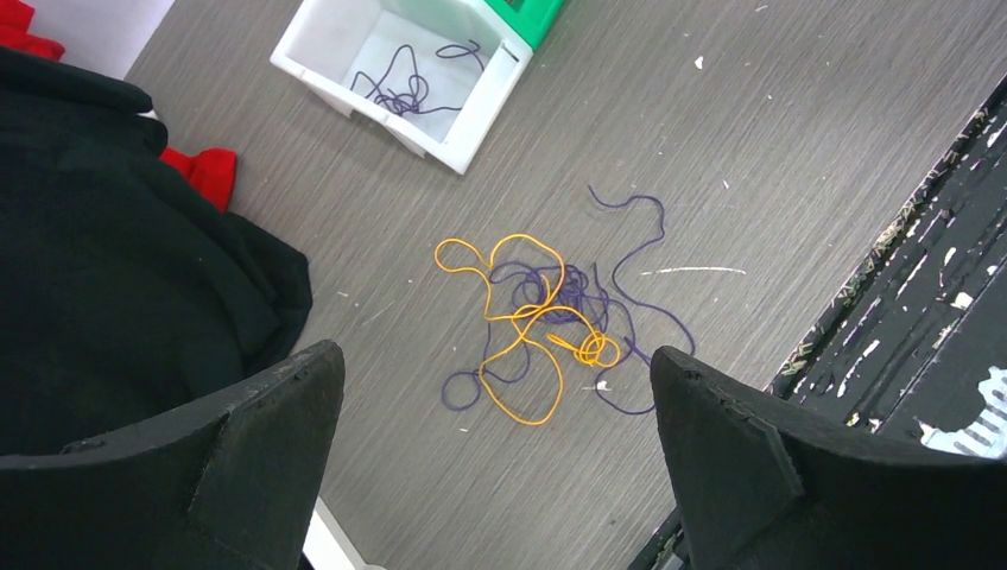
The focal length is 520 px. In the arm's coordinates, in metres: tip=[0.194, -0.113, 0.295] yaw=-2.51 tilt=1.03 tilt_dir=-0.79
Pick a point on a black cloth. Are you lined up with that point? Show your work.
Black cloth: at (156, 293)
Where the gripper would land, going straight down: (580, 356)
Offset right in the image ≈ -0.302 m
Offset up in the image ≈ 0.045 m
Image right, in the arm's axes = (cos(yaw), sin(yaw)) = (cos(-2.51), sin(-2.51)) = (-0.807, -0.590)
Image up, in the arm's axes = (-sin(yaw), cos(yaw)) = (0.590, -0.807)
Move = offset right · image right + offset up · image up = -0.302 · (-0.807, -0.590) + 0.045 · (0.590, -0.807) = (0.270, 0.142) m
Target = tip + move = (0.194, -0.113) + (0.270, 0.142) = (0.464, 0.029) m
Distance to move = √(0.270² + 0.142²) = 0.305 m
Lined up (within 0.02 m)? 0.305 ≥ 0.02, so no
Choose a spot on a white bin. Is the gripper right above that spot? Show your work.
White bin: at (344, 36)
Where the gripper would land, going straight down: (580, 356)
Offset right in the image ≈ -0.205 m
Offset up in the image ≈ 0.292 m
Image right, in the arm's axes = (cos(yaw), sin(yaw)) = (cos(-2.51), sin(-2.51)) = (-0.807, -0.590)
Image up, in the arm's axes = (-sin(yaw), cos(yaw)) = (0.590, -0.807)
Move = offset right · image right + offset up · image up = -0.205 · (-0.807, -0.590) + 0.292 · (0.590, -0.807) = (0.338, -0.115) m
Target = tip + move = (0.194, -0.113) + (0.338, -0.115) = (0.532, -0.228) m
Distance to move = √(0.338² + (-0.115)²) = 0.357 m
Lined up (within 0.02 m)? 0.357 ≥ 0.02, so no
